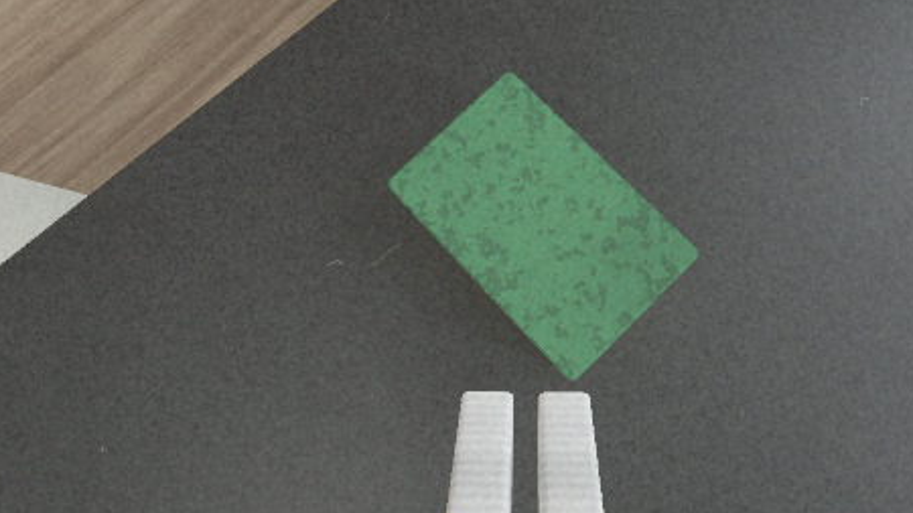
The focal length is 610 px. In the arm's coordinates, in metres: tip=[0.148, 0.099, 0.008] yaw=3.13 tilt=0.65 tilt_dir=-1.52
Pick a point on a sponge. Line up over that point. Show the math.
Sponge: at (542, 224)
Spot straight below the gripper: (537, 377)
Error right in the picture ≈ 0.002 m
Error up in the picture ≈ 0.054 m
Picture right, in the arm's axes = (cos(yaw), sin(yaw)) = (cos(3.13), sin(3.13)) = (-1.000, 0.012)
Picture up, in the arm's axes = (-sin(yaw), cos(yaw)) = (-0.012, -1.000)
Move = error right · picture right + error up · picture up = 0.002 · (-1.000, 0.012) + 0.054 · (-0.012, -1.000) = (-0.003, -0.054) m
New position = tip + move = (0.148, 0.099) + (-0.003, -0.054) = (0.145, 0.045) m
Distance to move = √((-0.003)² + (-0.054)²) = 0.054 m
Lined up to begin with (within 0.02 m)? 0.054 ≥ 0.02, so no
